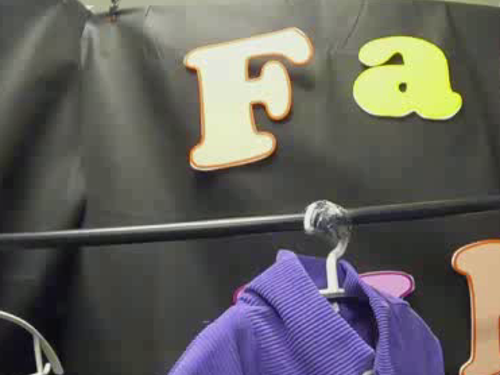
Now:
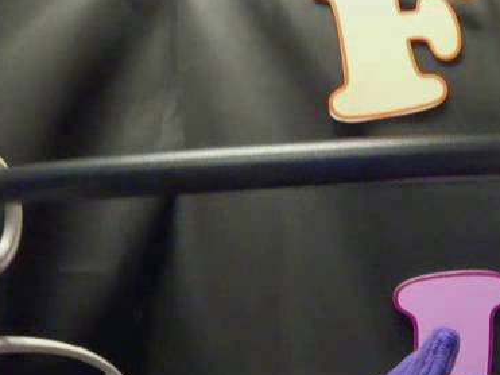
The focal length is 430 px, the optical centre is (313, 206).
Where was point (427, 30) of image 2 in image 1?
[266, 94]
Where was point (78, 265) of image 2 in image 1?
[19, 274]
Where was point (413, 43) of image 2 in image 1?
[253, 106]
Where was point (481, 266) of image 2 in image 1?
hidden
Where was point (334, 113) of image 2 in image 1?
[193, 164]
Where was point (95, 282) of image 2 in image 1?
[30, 287]
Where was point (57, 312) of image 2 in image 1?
[6, 305]
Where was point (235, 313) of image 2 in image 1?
[121, 307]
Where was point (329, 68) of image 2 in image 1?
[192, 126]
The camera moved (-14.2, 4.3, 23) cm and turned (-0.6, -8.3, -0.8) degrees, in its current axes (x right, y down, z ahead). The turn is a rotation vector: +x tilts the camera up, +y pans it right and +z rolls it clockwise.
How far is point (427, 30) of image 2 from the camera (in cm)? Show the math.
Same point in image 1: (266, 94)
Lens distortion: too large to triangulate
Estimated depth ≈ 59.5 cm
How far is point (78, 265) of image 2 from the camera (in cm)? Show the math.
Same point in image 1: (19, 274)
Lens distortion: too large to triangulate
Estimated depth ≈ 36.9 cm
